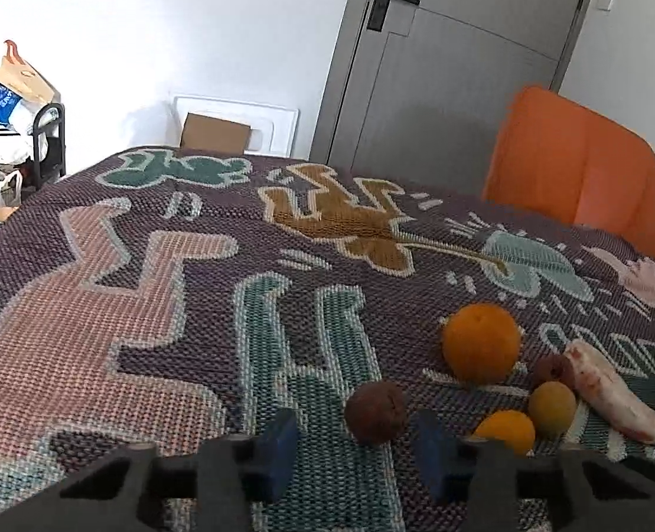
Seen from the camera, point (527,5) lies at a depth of 4 ft.
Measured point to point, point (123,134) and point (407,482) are 5 ft apart.
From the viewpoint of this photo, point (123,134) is 4 ft away.
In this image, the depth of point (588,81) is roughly 4 ft.
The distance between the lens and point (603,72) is 4 ft.
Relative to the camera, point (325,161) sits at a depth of 5 ft.
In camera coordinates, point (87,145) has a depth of 5 ft.
